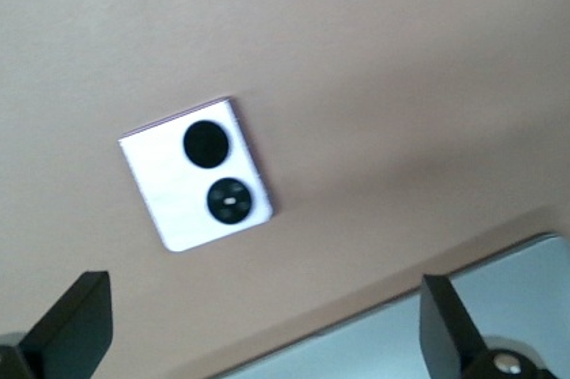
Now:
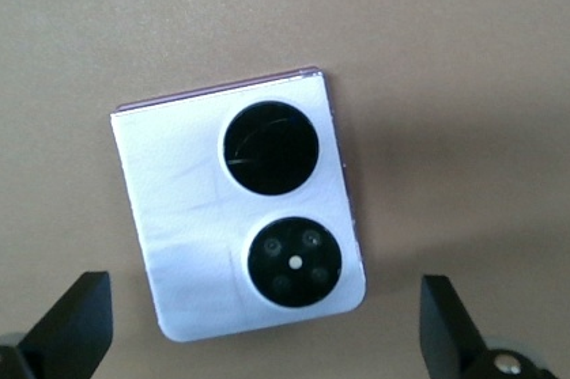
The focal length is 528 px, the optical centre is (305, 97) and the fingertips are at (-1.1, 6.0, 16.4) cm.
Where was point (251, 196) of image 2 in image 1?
[202, 170]
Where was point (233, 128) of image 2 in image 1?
[186, 136]
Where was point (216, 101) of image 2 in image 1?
[175, 124]
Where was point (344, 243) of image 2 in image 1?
[254, 186]
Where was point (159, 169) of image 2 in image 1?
[150, 164]
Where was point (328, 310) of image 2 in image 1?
[253, 222]
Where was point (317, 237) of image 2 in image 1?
[239, 186]
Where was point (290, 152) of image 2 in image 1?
[216, 145]
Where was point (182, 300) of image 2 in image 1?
[176, 230]
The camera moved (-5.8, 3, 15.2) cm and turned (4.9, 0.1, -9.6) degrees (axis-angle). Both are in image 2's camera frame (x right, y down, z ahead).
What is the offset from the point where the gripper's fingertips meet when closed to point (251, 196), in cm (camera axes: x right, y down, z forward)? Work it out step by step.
In image 1: (202, 170)
Lens distortion: small
With the camera's turn undone = (202, 170) rotated by (-4.9, -0.1, 9.6) degrees = (185, 198)
Disparity in x = 185 − 251 = -66 px
Pixels from centre = 185 − 305 = -120 px
Depth = (focal length × move right − pixels from centre × move ahead) / disparity = (528 × (-5.8) − (-120) × 15.2) / (-66) = (-3062.4 − (-1824)) / (-66) = -1238.4 / (-66) = 18.8 cm
Right of the camera = (x − centre x) × depth / focal length = (251 − 305) × 18.8 / 528 = -1.9 cm
Down from the camera = (y − centre y) × depth / focal length = (196 − 97) × 18.8 / 528 = 3.5 cm
Offset = (right, down, depth) − fingertips = (-1.9, 3.5, 18.8) − (-1.1, 6.0, 16.4) = (-0.8, -2.5, 2.4) cm
Between the fingers? no
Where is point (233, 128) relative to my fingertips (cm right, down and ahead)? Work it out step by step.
In image 1: (186, 136)
Lens distortion: small
With the camera's turn undone = (186, 136) rotated by (-4.9, -0.1, 9.6) degrees = (175, 161)
Disparity in x = 175 − 233 = -58 px
Pixels from centre = 175 − 305 = -130 px
Depth = (focal length × move right − pixels from centre × move ahead) / disparity = (528 × (-5.8) − (-130) × 15.2) / (-58) = (-3062.4 − (-1976)) / (-58) = -1086.4 / (-58) = 18.7 cm
Right of the camera = (x − centre x) × depth / focal length = (233 − 305) × 18.7 / 528 = -2.5 cm
Down from the camera = (y − centre y) × depth / focal length = (128 − 97) × 18.7 / 528 = 1.1 cm
Offset = (right, down, depth) − fingertips = (-2.5, 1.1, 18.7) − (-1.1, 6.0, 16.4) = (-1.4, -4.9, 2.3) cm
Between the fingers? no
